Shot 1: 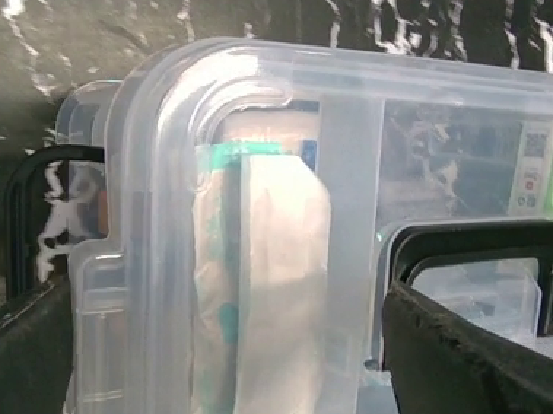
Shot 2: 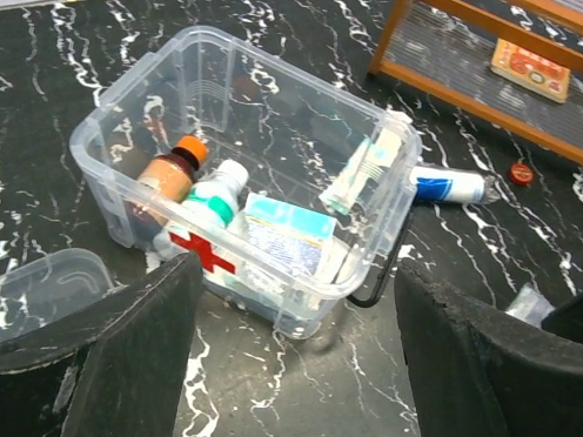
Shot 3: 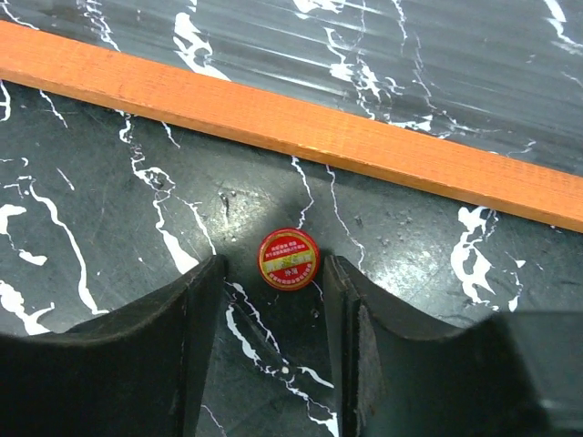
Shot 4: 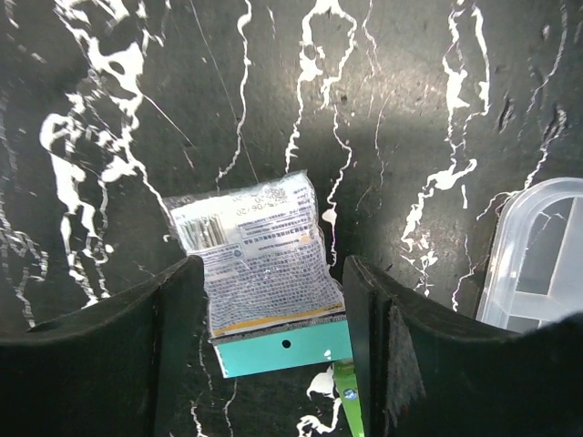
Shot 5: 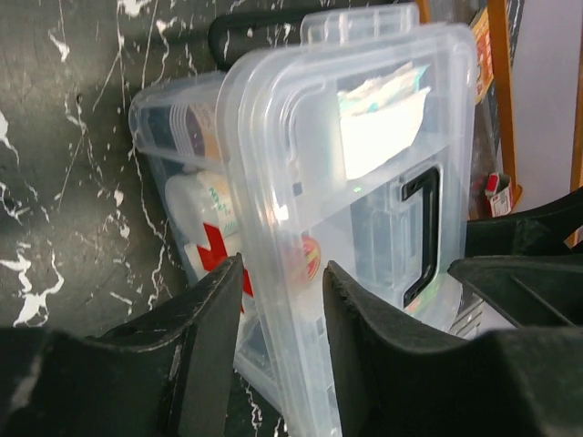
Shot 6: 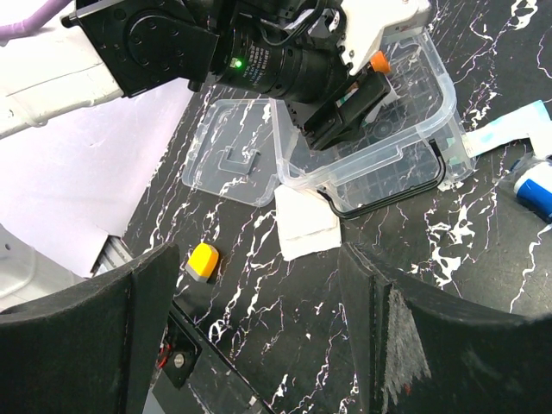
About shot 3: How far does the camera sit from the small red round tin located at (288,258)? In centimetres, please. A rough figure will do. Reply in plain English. Along the camera's viewing axis, the small red round tin located at (288,258) is 15 centimetres out.
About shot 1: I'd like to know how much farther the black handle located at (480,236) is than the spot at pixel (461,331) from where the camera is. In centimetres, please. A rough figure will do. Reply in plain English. The black handle located at (480,236) sits deeper in the scene than the spot at pixel (461,331), by 6 centimetres.
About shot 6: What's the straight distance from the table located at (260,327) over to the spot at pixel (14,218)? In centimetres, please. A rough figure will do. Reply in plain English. The straight-line distance between the table located at (260,327) and the spot at pixel (14,218) is 53 centimetres.
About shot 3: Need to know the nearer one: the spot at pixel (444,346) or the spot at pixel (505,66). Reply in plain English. Comparing how far the spot at pixel (444,346) and the spot at pixel (505,66) are from the camera, the nearer is the spot at pixel (444,346).
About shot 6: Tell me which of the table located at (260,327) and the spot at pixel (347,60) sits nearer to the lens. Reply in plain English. Measured from the camera, the closer of the table located at (260,327) and the spot at pixel (347,60) is the spot at pixel (347,60).
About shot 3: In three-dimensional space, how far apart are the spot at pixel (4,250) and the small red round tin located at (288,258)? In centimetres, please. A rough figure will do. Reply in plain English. Measured in 3D, the distance from the spot at pixel (4,250) to the small red round tin located at (288,258) is 12 centimetres.
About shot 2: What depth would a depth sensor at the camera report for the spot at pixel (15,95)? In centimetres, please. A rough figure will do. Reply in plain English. The picture puts the spot at pixel (15,95) at a depth of 46 centimetres.
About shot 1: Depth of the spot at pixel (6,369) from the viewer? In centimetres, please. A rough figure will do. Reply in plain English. The distance between the lens and the spot at pixel (6,369) is 10 centimetres.
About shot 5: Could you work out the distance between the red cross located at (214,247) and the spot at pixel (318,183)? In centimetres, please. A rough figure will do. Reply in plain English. The distance of the red cross located at (214,247) from the spot at pixel (318,183) is about 8 centimetres.
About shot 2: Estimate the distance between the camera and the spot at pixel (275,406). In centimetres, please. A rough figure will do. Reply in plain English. In camera coordinates, the spot at pixel (275,406) has a depth of 36 centimetres.
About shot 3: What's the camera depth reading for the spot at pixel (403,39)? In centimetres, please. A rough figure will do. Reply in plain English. From the lens, the spot at pixel (403,39) is about 16 centimetres away.
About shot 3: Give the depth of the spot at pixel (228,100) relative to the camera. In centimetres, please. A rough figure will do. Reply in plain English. The spot at pixel (228,100) sits 13 centimetres from the camera.
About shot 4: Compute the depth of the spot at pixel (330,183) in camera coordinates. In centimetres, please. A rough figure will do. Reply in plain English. The distance between the lens and the spot at pixel (330,183) is 17 centimetres.
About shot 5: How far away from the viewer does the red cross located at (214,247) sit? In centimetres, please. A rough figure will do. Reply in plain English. By my estimate, the red cross located at (214,247) is 20 centimetres from the camera.
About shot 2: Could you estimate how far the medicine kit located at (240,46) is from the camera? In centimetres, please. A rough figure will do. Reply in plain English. The distance from the camera to the medicine kit located at (240,46) is 37 centimetres.
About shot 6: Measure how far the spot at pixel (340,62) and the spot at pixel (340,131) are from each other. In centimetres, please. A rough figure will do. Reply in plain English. The estimated distance from the spot at pixel (340,131) to the spot at pixel (340,62) is 7 centimetres.
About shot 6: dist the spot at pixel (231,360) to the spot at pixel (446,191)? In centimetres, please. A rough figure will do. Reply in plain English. The Euclidean distance from the spot at pixel (231,360) to the spot at pixel (446,191) measures 34 centimetres.
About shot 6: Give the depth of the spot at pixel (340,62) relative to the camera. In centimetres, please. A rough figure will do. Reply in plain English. The z-distance from the camera to the spot at pixel (340,62) is 29 centimetres.
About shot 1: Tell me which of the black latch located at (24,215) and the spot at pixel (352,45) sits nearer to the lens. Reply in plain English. The black latch located at (24,215) and the spot at pixel (352,45) differ in depth, and the closer of them is the black latch located at (24,215).
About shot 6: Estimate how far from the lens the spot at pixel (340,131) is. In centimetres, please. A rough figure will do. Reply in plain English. From where the picture was taken, the spot at pixel (340,131) is about 33 centimetres away.
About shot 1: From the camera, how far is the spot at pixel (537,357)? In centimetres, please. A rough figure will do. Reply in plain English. The spot at pixel (537,357) has a depth from the camera of 9 centimetres.
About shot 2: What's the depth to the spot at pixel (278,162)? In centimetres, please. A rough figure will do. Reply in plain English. Measured from the camera, the spot at pixel (278,162) is 47 centimetres away.
